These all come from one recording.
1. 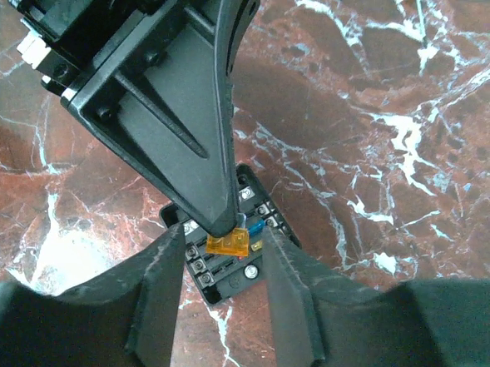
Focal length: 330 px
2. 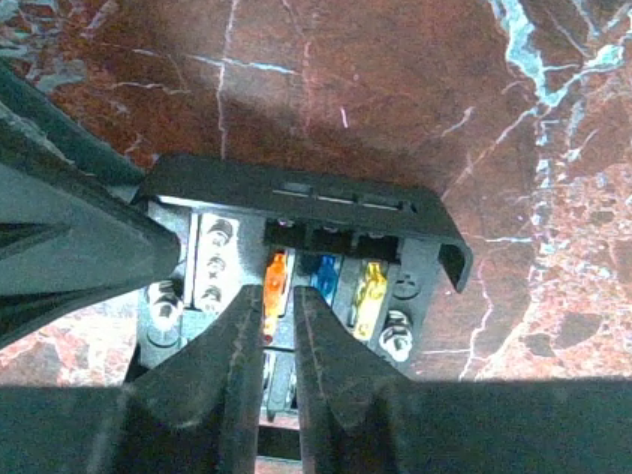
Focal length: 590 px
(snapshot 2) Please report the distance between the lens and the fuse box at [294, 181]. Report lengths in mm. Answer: 160 mm
